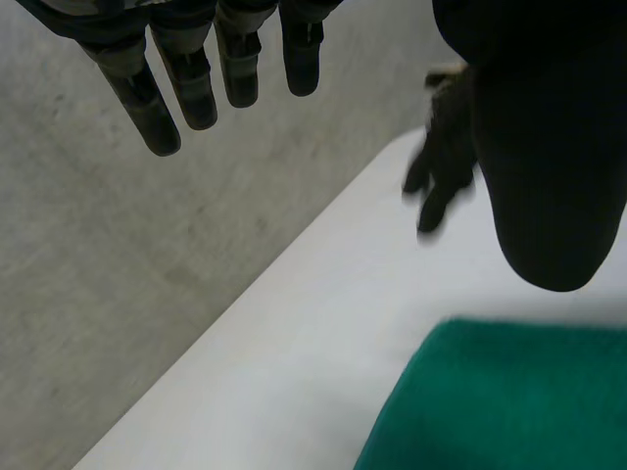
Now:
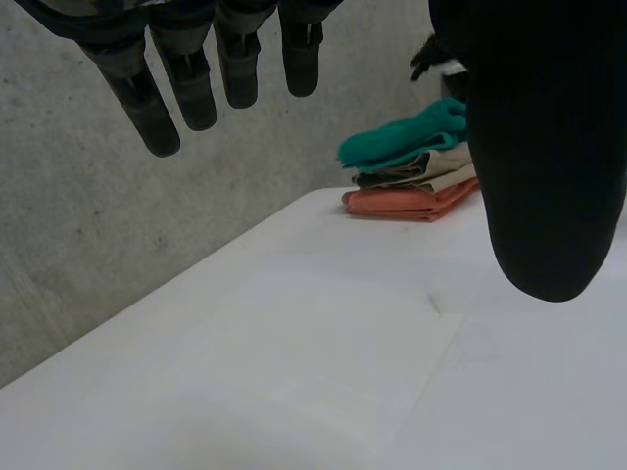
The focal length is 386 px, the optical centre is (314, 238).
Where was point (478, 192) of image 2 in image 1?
hidden
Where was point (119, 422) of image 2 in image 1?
[265, 386]
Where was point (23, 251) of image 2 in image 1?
[152, 255]
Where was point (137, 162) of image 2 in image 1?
[223, 153]
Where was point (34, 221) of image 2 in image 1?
[154, 227]
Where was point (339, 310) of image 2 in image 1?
[451, 251]
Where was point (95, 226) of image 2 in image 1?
[203, 221]
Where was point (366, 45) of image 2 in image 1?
out of view
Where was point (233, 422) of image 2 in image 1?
[369, 373]
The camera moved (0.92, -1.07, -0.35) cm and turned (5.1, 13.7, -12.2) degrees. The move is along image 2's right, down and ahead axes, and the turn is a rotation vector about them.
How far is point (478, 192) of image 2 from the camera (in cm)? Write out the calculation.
In image 1: hidden, so can't triangulate
Depth ≈ 66.3 cm
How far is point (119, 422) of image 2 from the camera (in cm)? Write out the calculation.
In image 1: (265, 386)
Lens distortion: small
Corrected for the turn = (265, 386) rotated by (-5.1, -13.7, 12.2) degrees = (124, 414)
Parallax in y = 414 - 422 = -8 px, too small to triangulate
Depth ≈ 38.8 cm
